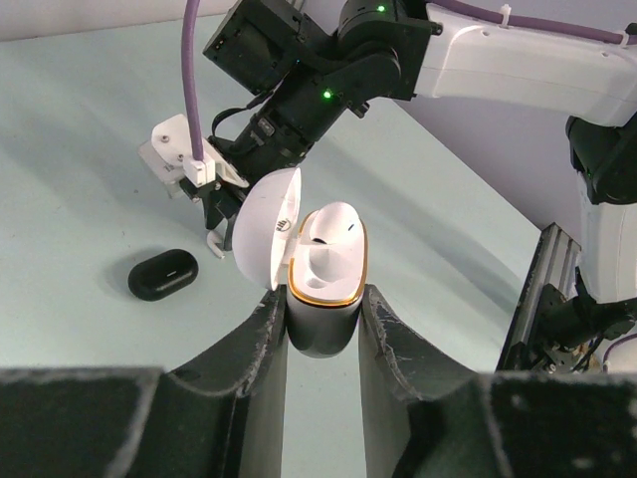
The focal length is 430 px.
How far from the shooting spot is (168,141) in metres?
0.311

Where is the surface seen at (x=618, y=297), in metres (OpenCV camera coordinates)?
(0.368, 0.071, 0.509)

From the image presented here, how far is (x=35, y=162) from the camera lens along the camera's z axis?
1.416ft

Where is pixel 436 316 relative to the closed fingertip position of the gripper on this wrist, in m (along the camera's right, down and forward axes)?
(0.153, 0.083, 0.412)

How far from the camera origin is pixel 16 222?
390mm

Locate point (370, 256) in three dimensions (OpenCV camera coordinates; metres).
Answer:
(0.070, 0.023, 0.571)

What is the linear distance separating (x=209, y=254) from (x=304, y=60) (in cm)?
22.7

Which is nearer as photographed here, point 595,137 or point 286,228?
point 286,228

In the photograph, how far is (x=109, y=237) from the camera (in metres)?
0.421

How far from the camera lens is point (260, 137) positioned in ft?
1.199

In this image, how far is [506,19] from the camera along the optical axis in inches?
12.47

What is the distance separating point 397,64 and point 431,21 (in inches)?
1.58

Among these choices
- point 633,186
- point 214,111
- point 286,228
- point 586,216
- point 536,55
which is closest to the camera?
point 286,228

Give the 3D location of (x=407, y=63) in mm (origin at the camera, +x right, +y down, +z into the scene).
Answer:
(68, -133, 321)

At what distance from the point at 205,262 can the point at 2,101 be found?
0.895 feet

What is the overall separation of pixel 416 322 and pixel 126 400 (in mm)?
532

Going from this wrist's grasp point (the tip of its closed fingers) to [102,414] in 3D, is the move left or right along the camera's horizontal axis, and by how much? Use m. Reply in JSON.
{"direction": "left", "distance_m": 0.019}

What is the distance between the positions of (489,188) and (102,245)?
70.4 centimetres

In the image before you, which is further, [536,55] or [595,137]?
[595,137]

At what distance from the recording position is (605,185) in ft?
1.255

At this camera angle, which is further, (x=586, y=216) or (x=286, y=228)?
(x=586, y=216)

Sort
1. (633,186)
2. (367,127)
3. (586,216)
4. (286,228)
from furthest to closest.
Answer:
(367,127) → (586,216) → (633,186) → (286,228)

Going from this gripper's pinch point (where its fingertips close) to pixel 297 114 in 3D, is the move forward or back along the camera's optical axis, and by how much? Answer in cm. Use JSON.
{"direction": "forward", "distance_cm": 20.9}

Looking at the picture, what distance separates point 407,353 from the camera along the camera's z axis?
0.087 meters

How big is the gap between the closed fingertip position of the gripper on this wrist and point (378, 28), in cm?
23.4

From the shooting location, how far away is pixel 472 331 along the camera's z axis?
0.577m

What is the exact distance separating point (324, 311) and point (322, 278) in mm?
10
